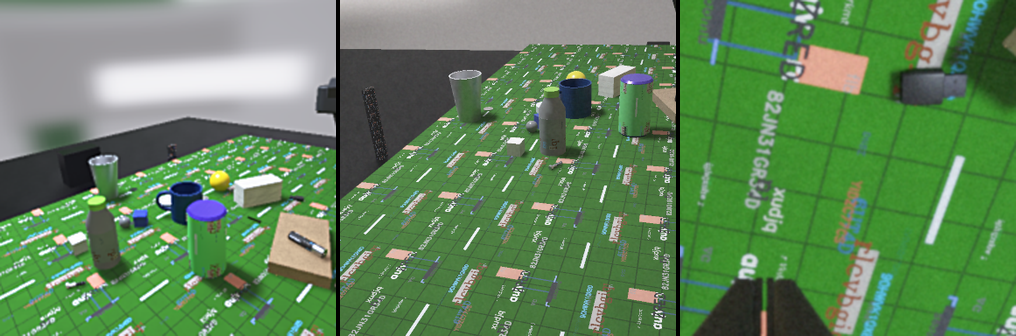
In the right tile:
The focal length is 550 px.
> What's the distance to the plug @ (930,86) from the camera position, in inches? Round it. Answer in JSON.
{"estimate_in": 11}
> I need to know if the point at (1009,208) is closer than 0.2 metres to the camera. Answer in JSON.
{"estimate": false}
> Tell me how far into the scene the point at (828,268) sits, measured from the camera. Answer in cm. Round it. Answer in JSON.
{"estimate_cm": 34}
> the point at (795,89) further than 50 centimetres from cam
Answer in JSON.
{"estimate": false}
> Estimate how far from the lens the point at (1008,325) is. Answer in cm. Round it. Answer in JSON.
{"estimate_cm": 37}
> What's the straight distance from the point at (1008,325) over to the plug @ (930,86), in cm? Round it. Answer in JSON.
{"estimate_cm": 17}
